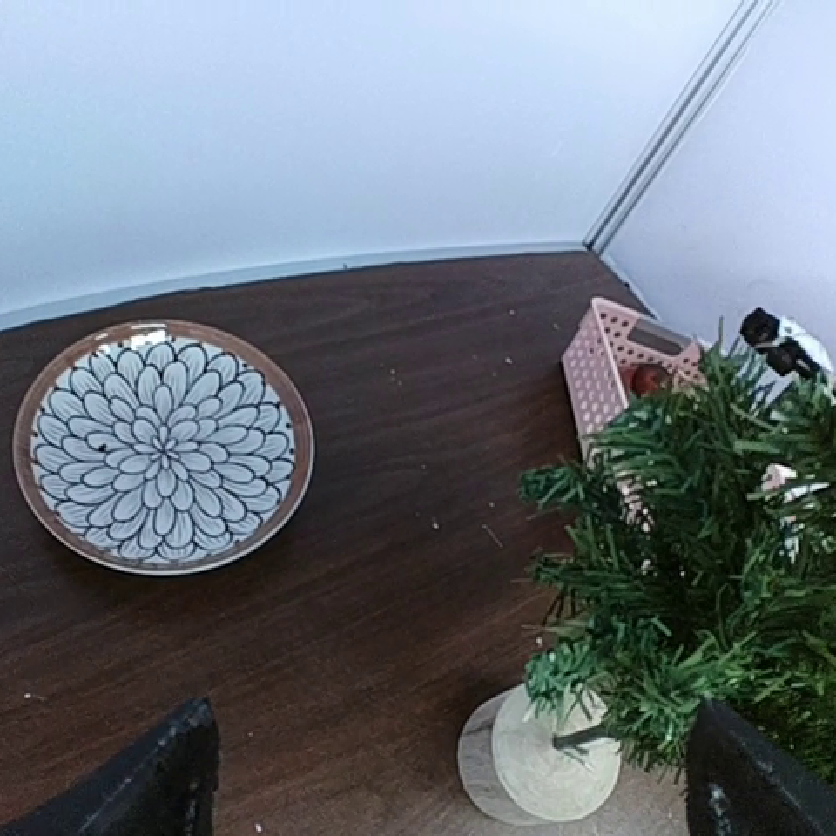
From the camera's view, which side of the gripper is the tree on, right or left?
Answer: right
Suppose the tree and a cup placed at the exact middle of the image trade positions. Which way does the tree travel, right or left?
Answer: left
If this photo were cut into a left photo and a right photo, which one, right or left, would the blue-and-white patterned plate near (164, 439) mostly fit into?
Answer: left
